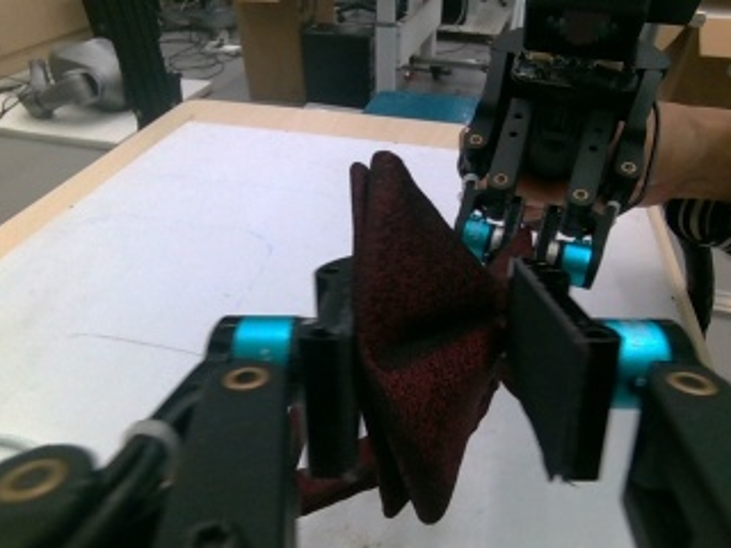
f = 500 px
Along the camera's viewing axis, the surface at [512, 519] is 23.3 cm out.
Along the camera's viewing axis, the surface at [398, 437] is 8.3 cm out.
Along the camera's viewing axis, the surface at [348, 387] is 8.0 cm out.
